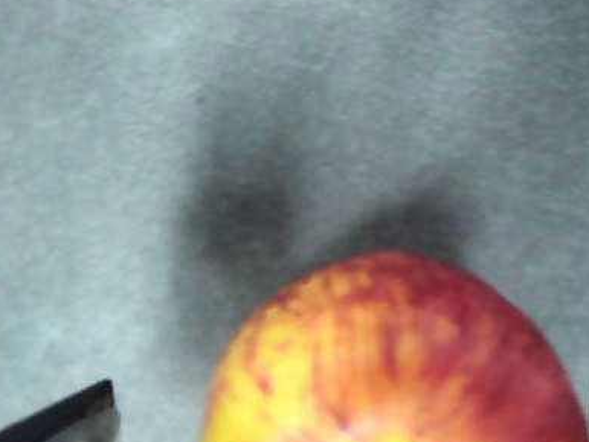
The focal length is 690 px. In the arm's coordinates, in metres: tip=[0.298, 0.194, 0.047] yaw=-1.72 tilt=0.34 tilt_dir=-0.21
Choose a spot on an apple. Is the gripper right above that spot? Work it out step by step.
Apple: at (397, 430)
Going straight down, the gripper lands at: (362, 400)
Error right in the picture: about 0.005 m
Error up in the picture: about 0.001 m
Picture right, in the arm's axes = (cos(yaw), sin(yaw)) = (cos(-1.72), sin(-1.72)) = (-0.149, -0.989)
Picture up, in the arm's axes = (-sin(yaw), cos(yaw)) = (0.989, -0.149)
Move = error right * picture right + error up * picture up = 0.005 * (-0.149, -0.989) + 0.001 * (0.989, -0.149) = (0.000, -0.005) m
Target = tip + move = (0.298, 0.194) + (0.000, -0.005) = (0.298, 0.189) m
Length of the move = sqrt(0.000^2 + (-0.005)^2) = 0.005 m
Lined up (within 0.02 m)? 0.005 < 0.02, so yes
